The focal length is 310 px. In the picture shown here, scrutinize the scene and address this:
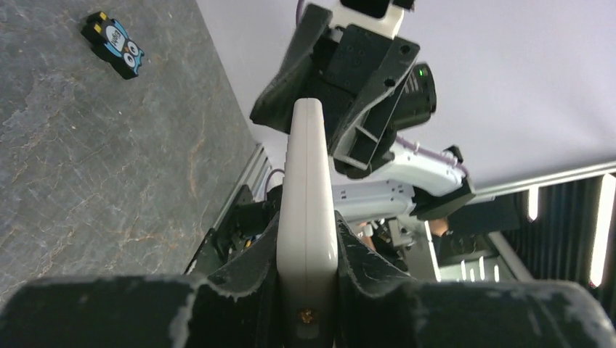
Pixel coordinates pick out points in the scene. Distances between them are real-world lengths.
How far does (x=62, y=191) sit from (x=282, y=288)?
0.31 meters

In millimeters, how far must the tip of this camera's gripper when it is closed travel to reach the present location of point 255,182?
615

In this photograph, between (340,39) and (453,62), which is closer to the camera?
(340,39)

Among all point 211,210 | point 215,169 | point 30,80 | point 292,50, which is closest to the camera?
point 292,50

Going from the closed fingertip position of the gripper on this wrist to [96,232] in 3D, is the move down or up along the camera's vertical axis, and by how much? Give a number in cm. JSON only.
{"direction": "down", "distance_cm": 3.9}

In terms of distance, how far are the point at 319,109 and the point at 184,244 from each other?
0.36 metres

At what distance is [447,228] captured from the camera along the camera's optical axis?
1.14 m

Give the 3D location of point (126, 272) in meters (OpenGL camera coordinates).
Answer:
(-0.201, -0.106, -0.335)

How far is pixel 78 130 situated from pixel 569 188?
386.7 centimetres

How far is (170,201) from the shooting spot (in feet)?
1.42

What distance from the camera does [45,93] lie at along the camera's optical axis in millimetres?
294

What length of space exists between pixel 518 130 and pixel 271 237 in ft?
2.91

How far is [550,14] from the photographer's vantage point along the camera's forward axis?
669 millimetres

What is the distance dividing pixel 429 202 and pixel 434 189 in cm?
3.8

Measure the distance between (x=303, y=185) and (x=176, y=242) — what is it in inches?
15.01

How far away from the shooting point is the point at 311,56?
0.23 m

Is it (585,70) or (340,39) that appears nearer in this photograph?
(340,39)

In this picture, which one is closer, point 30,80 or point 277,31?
point 30,80

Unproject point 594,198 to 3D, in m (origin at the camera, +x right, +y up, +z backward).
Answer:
(2.497, -0.207, -2.754)

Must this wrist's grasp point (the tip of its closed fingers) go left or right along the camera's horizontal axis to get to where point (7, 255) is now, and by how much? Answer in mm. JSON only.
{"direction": "left", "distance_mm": 230}

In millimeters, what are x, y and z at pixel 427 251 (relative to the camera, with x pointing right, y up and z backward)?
(392, -264, -1070)

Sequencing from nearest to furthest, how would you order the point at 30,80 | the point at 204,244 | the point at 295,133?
the point at 295,133, the point at 30,80, the point at 204,244

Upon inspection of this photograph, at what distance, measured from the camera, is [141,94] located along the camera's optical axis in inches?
16.81

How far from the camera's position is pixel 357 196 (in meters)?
0.55

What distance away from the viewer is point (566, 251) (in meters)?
3.19

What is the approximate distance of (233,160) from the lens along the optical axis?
26.18 inches

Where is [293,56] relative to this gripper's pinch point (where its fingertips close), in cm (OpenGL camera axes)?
(-1.2, 10.2, -7.0)
